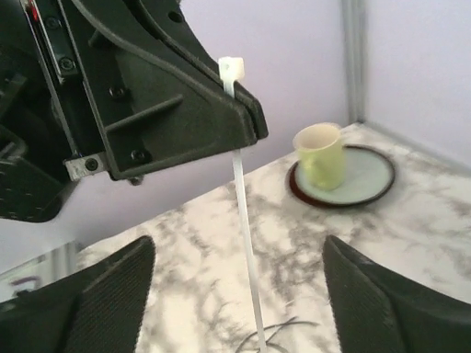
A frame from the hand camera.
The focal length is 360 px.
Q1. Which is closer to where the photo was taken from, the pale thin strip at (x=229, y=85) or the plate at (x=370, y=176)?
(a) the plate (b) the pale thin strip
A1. (b) the pale thin strip

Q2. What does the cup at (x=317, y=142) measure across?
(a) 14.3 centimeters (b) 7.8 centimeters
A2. (b) 7.8 centimeters

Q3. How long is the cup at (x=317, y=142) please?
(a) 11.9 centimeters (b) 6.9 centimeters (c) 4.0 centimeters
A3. (a) 11.9 centimeters

